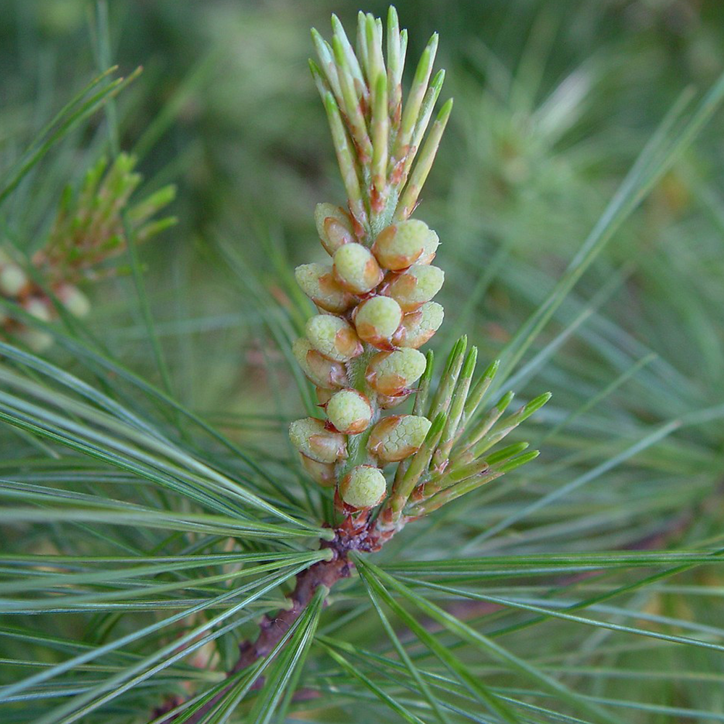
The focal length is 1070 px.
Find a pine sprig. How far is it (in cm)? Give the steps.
Position in the image: (387, 300)
Edges: (365, 14), (402, 525)
Size in the image = sqrt((402 - 365)^2 + (525 - 14)^2) = 512 px
True size: about 6.4 cm
Distance from the camera = focal length * true size / size in the image = 1070 * 6.4 / 512 = 13.4 cm
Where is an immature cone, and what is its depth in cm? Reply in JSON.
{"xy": [403, 244], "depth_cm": 12.8}
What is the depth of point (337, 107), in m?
0.13
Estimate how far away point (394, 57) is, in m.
0.13
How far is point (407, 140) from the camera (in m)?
0.13
